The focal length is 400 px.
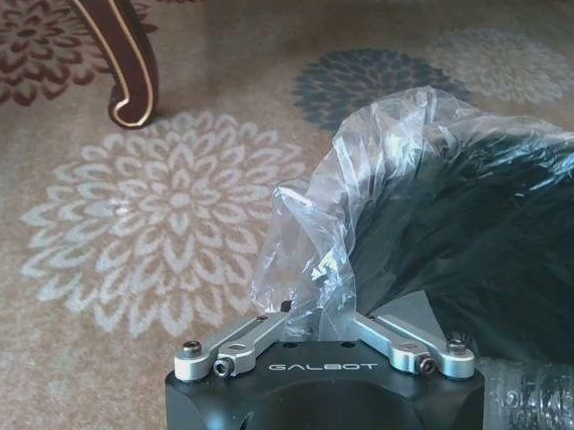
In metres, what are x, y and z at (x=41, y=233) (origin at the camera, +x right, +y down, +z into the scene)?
(-0.357, 0.026, 0.575)

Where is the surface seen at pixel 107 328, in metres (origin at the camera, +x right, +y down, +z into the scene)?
(-0.222, 0.140, 0.489)

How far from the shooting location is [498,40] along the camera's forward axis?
3.255ft

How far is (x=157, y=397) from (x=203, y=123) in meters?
0.484

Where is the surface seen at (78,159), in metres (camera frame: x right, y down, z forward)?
(-0.355, -0.094, 0.674)

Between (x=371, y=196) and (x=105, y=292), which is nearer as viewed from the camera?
(x=371, y=196)

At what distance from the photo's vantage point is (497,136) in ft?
0.675

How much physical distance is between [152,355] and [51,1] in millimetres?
1030

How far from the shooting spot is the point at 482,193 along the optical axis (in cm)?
22.3

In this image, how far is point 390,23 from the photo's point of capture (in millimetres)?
1034

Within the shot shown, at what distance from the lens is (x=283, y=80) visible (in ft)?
2.779

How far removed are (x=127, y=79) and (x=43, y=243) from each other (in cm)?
29.5

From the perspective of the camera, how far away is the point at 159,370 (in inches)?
18.04

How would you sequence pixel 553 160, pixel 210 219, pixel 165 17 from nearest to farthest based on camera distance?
pixel 553 160 → pixel 210 219 → pixel 165 17

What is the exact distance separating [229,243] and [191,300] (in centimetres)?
10.1

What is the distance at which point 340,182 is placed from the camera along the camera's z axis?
0.182 m

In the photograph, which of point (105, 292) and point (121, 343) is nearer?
point (121, 343)

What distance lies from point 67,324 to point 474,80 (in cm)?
89.8

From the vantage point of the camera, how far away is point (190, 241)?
0.575m

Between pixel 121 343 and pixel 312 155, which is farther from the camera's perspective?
pixel 312 155

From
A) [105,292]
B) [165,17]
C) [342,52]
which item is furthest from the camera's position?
[165,17]

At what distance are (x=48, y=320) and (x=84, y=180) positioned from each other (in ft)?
0.794

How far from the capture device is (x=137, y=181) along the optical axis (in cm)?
64.6
